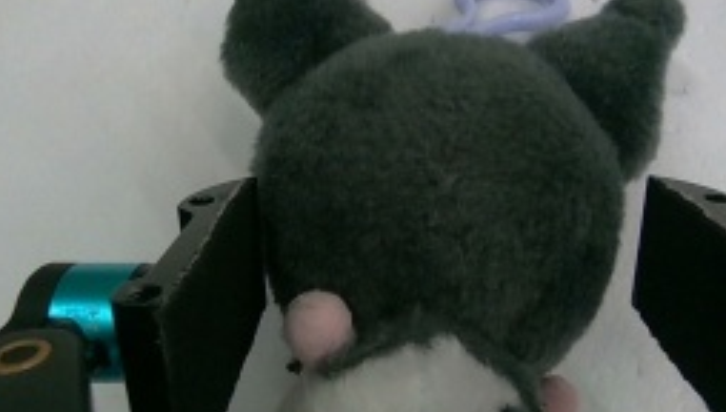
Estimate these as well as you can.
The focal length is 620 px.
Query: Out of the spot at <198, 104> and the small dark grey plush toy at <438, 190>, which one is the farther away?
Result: the spot at <198, 104>
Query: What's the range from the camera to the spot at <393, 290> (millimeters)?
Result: 81mm
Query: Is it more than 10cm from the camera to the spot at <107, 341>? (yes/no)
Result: no
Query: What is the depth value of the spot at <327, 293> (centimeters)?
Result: 7.9cm
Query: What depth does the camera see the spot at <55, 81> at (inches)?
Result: 6.4in
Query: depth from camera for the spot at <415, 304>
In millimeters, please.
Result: 80mm
